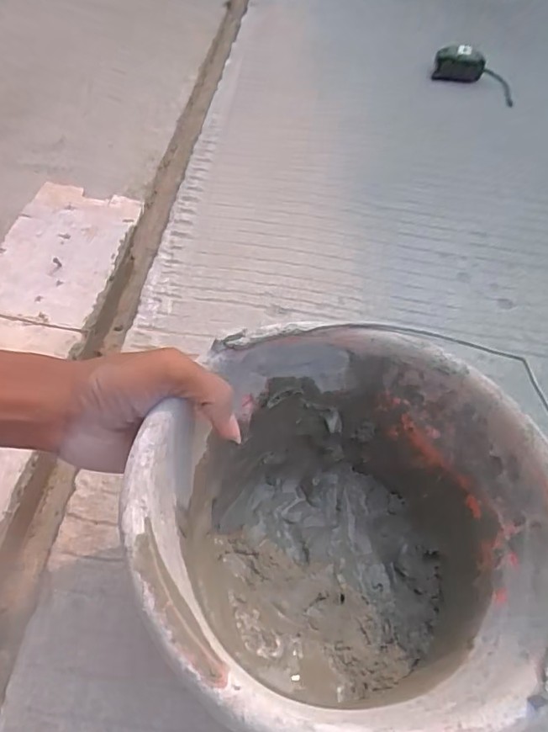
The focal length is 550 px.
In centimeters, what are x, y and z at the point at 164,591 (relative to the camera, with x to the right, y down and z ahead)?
(-5.0, 10.3, 25.1)

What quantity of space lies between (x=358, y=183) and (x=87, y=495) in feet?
1.885

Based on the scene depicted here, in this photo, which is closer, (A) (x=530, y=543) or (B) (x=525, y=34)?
(A) (x=530, y=543)

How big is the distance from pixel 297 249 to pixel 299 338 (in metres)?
0.344

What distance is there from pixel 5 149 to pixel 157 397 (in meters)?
0.594

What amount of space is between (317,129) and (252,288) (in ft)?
1.305

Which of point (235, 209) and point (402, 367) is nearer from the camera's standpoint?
point (402, 367)

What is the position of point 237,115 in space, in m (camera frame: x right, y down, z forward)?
(-0.061, -0.419, 0.918)

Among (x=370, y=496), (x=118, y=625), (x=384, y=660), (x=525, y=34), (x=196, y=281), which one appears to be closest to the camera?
(x=384, y=660)

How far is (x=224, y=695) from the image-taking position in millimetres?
226

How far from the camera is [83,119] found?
81.5 centimetres

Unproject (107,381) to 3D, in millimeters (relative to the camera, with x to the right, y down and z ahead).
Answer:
(-93, 9, 305)

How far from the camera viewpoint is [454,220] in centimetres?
75.3

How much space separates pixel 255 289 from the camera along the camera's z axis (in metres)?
0.628

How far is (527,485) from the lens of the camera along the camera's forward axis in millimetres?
327

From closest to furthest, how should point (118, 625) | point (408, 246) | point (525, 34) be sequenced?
point (118, 625), point (408, 246), point (525, 34)

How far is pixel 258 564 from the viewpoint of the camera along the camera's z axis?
0.400m

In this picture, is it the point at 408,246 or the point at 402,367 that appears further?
the point at 408,246

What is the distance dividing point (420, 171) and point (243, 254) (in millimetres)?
361

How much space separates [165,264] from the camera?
641 mm

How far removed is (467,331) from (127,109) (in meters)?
0.628

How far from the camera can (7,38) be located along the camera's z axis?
96.0cm

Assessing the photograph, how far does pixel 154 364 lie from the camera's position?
305 millimetres
